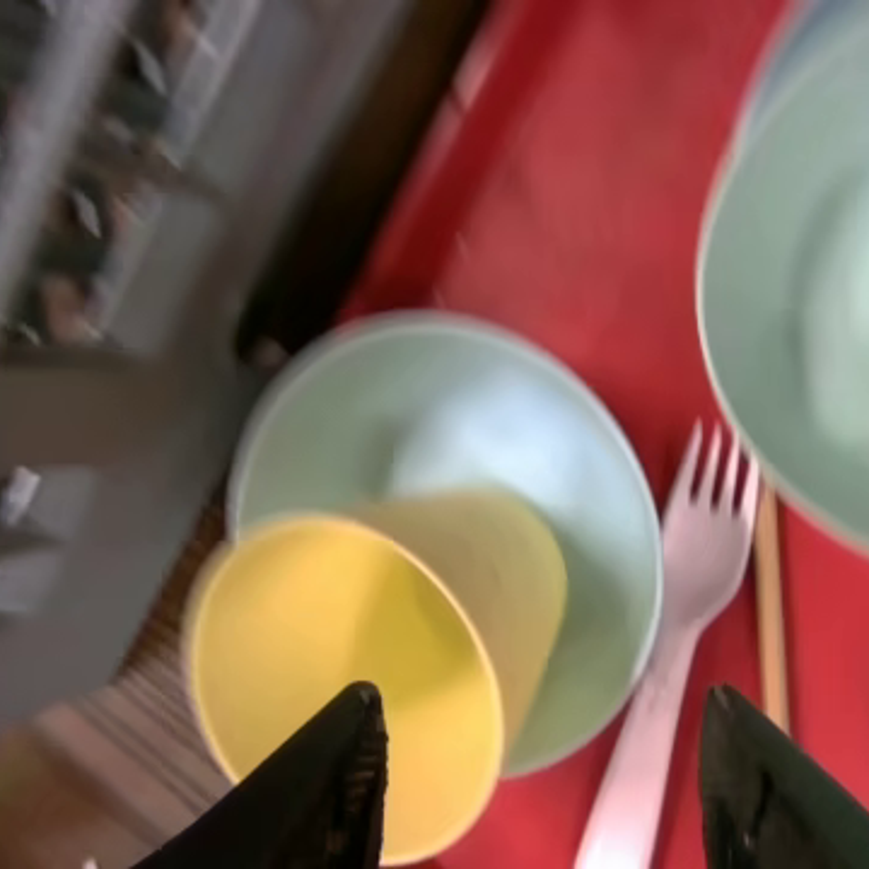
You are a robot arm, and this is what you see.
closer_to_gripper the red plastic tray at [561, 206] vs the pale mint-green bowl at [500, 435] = The pale mint-green bowl.
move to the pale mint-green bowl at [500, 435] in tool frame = Left 0.5 inches, down 1.0 inches, forward 5.5 inches.
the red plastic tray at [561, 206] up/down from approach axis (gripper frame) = Up 1.5 inches.
